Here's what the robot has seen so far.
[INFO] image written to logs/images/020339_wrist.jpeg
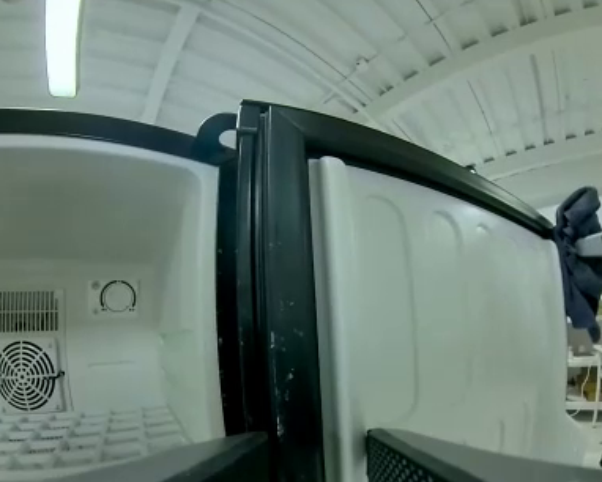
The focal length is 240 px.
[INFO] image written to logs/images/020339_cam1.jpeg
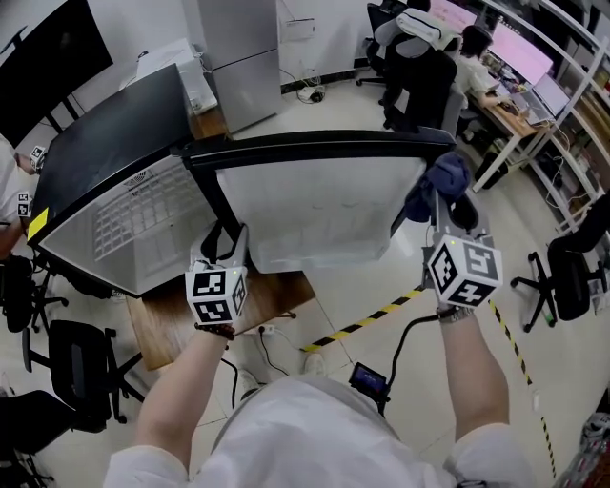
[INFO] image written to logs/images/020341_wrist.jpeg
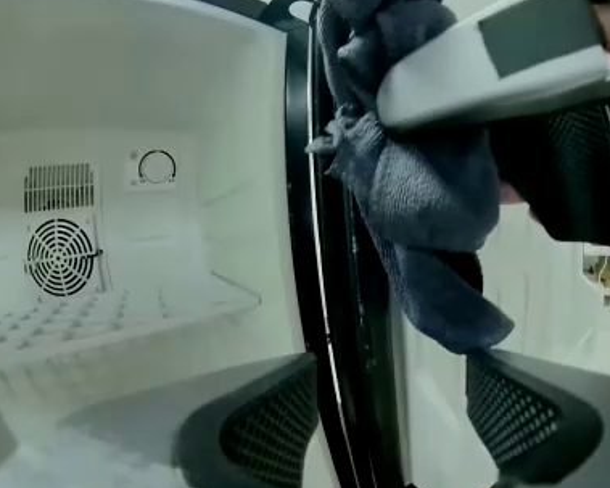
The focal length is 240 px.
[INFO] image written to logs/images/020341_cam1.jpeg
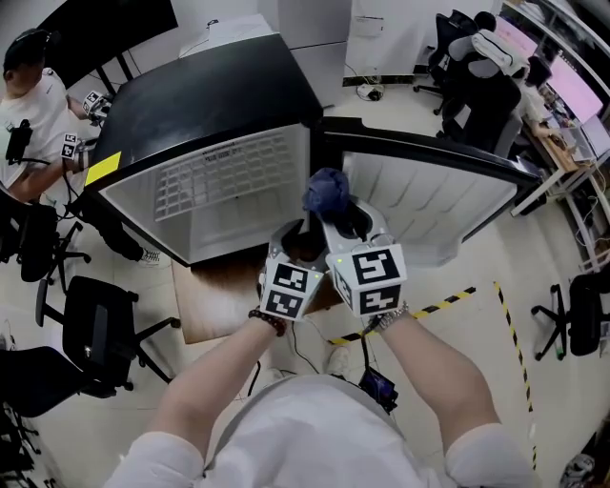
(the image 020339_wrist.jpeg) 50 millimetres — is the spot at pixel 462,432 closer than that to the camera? no
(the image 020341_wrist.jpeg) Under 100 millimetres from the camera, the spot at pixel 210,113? no
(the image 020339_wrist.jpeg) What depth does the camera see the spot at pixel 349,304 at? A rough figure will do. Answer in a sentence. The scene depth at the spot at pixel 349,304 is 107 millimetres.
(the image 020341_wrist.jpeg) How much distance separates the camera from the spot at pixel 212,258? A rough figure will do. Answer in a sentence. Looking through the camera, the spot at pixel 212,258 is about 301 millimetres away.
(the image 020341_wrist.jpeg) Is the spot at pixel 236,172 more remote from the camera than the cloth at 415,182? yes
